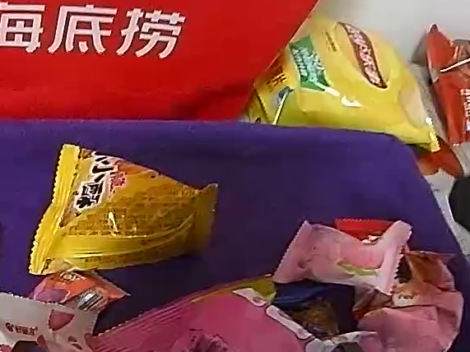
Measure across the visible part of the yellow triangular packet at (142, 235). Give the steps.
Real size ≈ 7.7 cm
Edge pixels: (47, 207), (196, 251)
Size in the image = √((196 − 47)² + (251 − 207)²) = 155 px
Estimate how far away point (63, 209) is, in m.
0.238
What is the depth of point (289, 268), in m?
0.285
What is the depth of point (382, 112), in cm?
35.7
